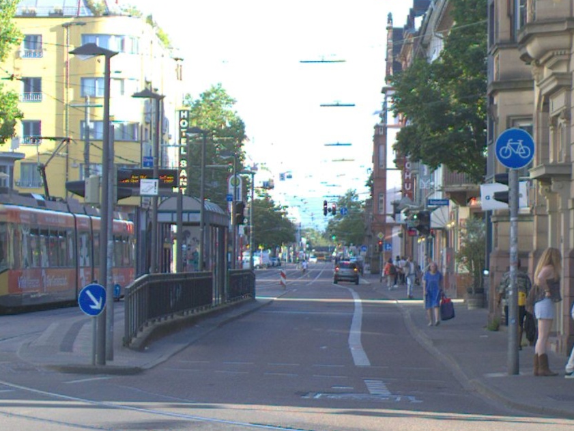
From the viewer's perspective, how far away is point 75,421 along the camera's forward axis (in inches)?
813

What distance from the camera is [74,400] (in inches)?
934

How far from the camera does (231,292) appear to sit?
59452 mm

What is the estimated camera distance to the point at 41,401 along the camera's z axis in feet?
77.8

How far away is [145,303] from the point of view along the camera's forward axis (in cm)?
3747

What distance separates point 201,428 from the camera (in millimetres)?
20067
